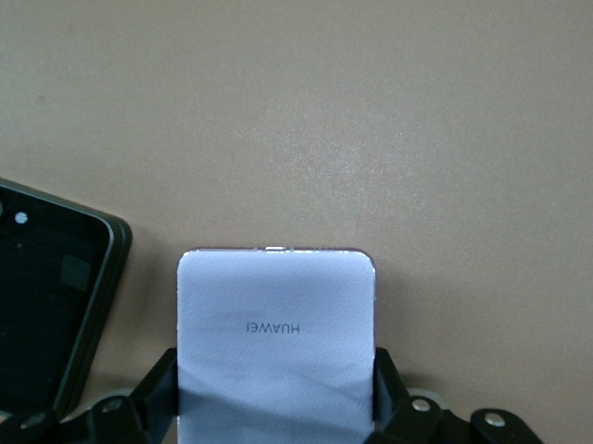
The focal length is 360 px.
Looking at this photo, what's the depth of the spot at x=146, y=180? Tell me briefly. About 5.9in.
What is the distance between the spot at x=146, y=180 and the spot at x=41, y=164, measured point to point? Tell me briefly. About 1.8in.
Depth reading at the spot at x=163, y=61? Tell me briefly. The spot at x=163, y=61 sits about 5.8in away.
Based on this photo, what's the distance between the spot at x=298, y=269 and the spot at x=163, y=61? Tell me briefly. Looks like 4.0in.
